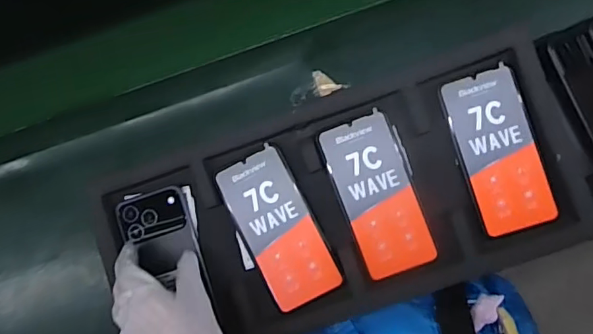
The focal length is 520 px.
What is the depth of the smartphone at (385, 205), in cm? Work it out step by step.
Edges: (351, 121), (410, 269)
Physical size across the line of sight ≈ 15.9 cm
Apparent size = √((410 - 351)² + (269 - 121)²) = 159 px
Distance from the camera = focal length · physical size / apparent size = 520 · 15.9 / 159 = 52.0 cm
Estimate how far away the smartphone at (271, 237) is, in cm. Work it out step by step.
Edges: (245, 159), (316, 298)
Physical size across the line of sight ≈ 15.9 cm
Apparent size = √((316 - 245)² + (298 - 159)²) = 156 px
Distance from the camera = focal length · physical size / apparent size = 520 · 15.9 / 156 = 53.0 cm
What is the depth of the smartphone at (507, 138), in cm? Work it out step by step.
Edges: (477, 73), (529, 227)
Physical size across the line of sight ≈ 16.0 cm
Apparent size = √((529 - 477)² + (227 - 73)²) = 163 px
Distance from the camera = focal length · physical size / apparent size = 520 · 16.0 / 163 = 51.0 cm
